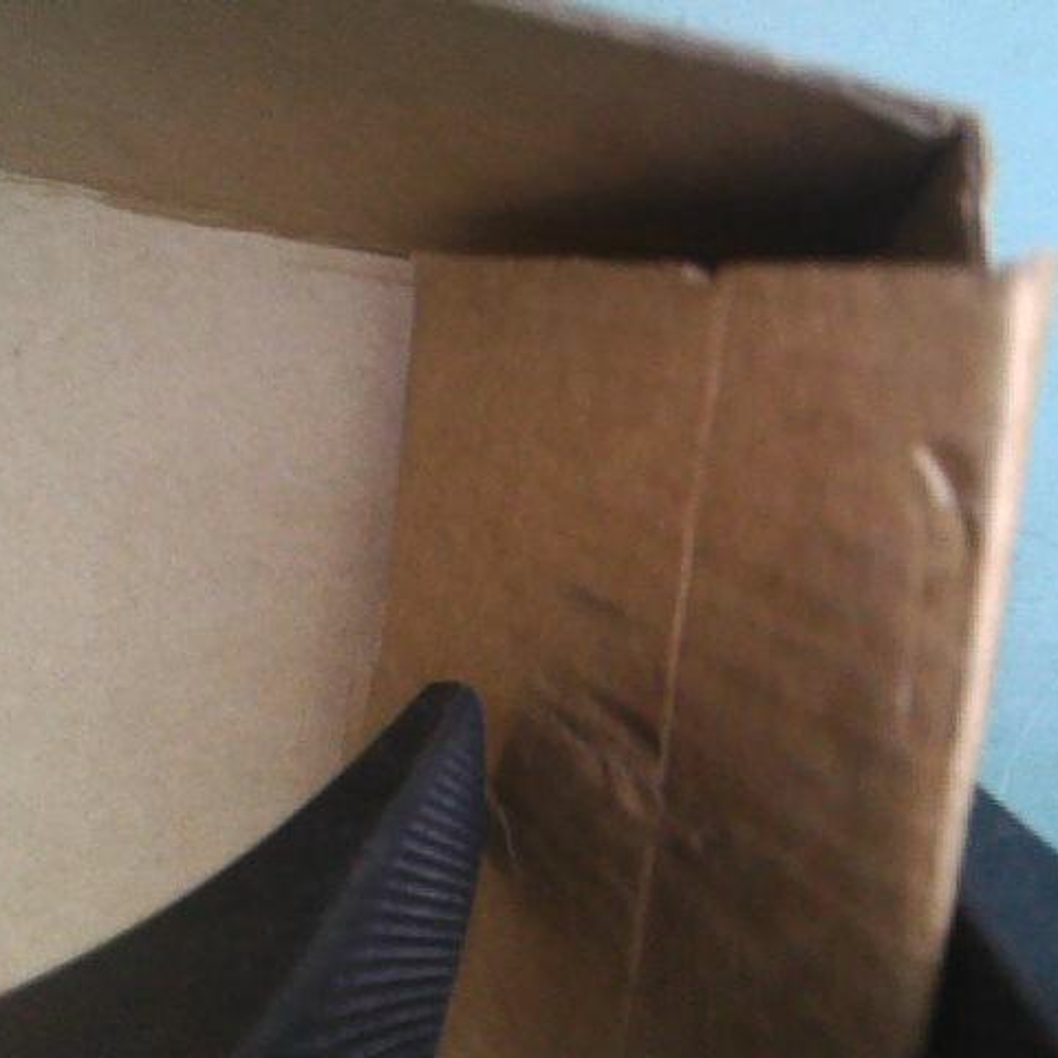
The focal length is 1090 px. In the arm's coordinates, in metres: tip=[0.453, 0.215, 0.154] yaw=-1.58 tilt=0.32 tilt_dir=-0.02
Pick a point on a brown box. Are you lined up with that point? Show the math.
Brown box: at (726, 353)
Where the gripper would land: (655, 764)
Gap right in the picture ≈ 0.005 m
Gap up in the picture ≈ 0.044 m
Picture right, in the arm's axes = (cos(yaw), sin(yaw)) = (cos(-1.58), sin(-1.58)) = (-0.009, -1.000)
Picture up, in the arm's axes = (-sin(yaw), cos(yaw)) = (1.000, -0.009)
Move = gap right · picture right + gap up · picture up = 0.005 · (-0.009, -1.000) + 0.044 · (1.000, -0.009) = (0.044, -0.005) m
Goal = tip + move = (0.453, 0.215) + (0.044, -0.005) = (0.497, 0.210) m
Distance to move = √(0.044² + (-0.005)²) = 0.044 m
Lined up (within 0.02 m)? 0.044 ≥ 0.02, so no
